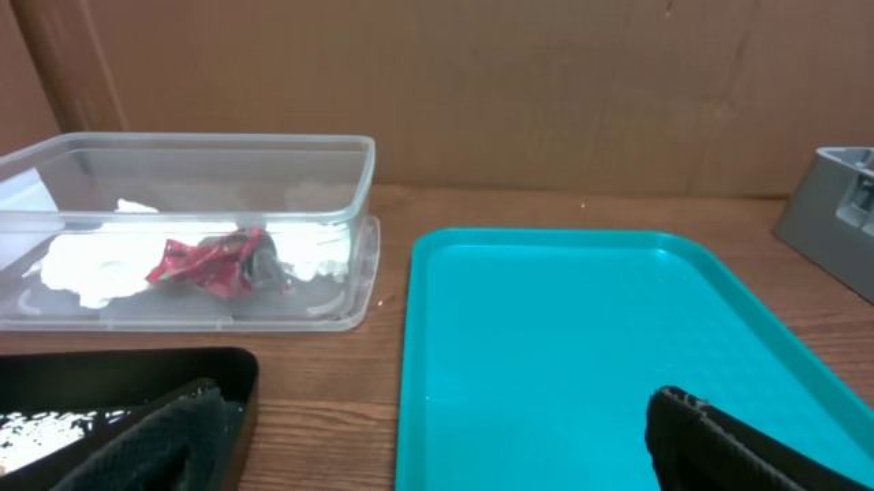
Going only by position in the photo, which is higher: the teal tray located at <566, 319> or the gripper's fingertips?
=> the teal tray located at <566, 319>
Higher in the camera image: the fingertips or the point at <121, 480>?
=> the fingertips
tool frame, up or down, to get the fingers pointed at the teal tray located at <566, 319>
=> down
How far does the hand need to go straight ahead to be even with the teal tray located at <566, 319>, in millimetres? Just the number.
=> 237
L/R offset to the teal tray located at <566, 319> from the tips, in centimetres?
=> right by 10.6
